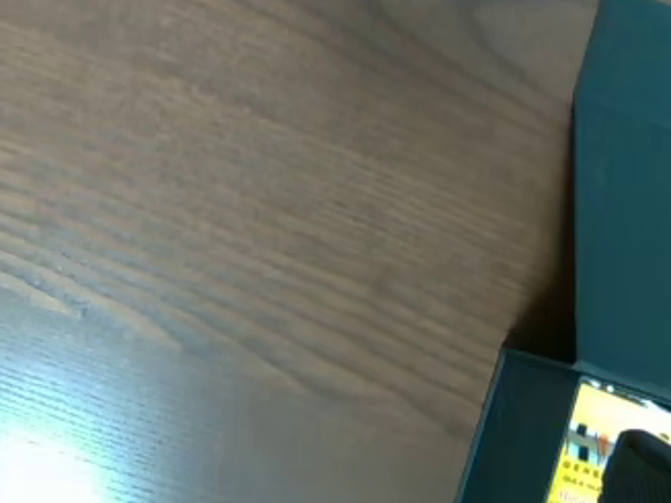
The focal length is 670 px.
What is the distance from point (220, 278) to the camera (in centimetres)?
37.9

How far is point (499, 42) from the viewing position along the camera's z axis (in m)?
0.414

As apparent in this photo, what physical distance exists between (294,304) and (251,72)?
5.40 inches

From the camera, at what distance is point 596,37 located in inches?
16.78

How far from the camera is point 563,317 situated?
42.0 cm

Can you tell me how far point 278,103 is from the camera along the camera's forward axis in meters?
0.386

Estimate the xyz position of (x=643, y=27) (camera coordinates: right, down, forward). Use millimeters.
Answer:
(197, -144, 433)

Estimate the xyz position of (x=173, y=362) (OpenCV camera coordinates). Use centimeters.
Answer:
(-9.2, 6.2, 37.3)

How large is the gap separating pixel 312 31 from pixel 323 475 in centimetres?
25.9

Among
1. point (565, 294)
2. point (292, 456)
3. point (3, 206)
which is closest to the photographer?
point (3, 206)

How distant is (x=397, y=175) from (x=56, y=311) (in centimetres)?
21.0

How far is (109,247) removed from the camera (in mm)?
367

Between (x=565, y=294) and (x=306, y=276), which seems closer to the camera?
(x=306, y=276)

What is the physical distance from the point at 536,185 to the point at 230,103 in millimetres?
193

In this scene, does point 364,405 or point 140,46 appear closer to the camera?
point 140,46

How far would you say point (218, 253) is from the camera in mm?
379

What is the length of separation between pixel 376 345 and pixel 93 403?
164 millimetres

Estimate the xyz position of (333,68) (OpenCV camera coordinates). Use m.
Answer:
(-0.002, -0.108, 0.393)

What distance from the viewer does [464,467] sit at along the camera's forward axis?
407mm

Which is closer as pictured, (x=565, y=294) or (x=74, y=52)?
(x=74, y=52)

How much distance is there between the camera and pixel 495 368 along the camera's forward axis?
16.17 inches

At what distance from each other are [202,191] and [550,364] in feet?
0.708

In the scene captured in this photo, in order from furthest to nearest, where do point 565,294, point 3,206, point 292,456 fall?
point 565,294
point 292,456
point 3,206
